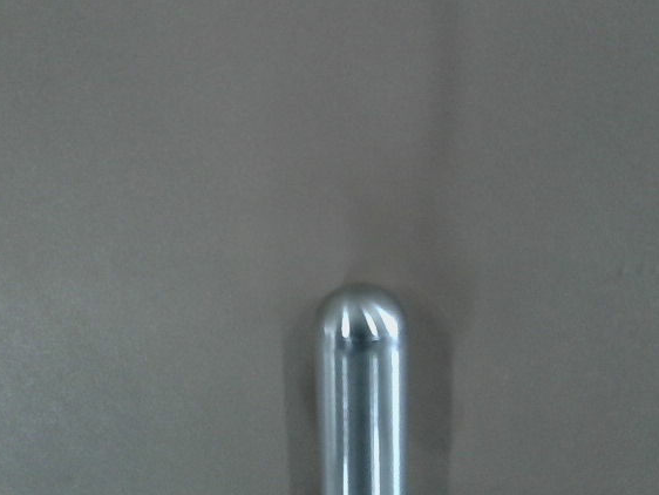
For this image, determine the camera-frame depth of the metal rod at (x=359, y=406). ~152 millimetres
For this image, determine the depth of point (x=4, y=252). ~154 millimetres
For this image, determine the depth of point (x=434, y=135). ~137 millimetres
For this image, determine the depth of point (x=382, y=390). ~152 millimetres
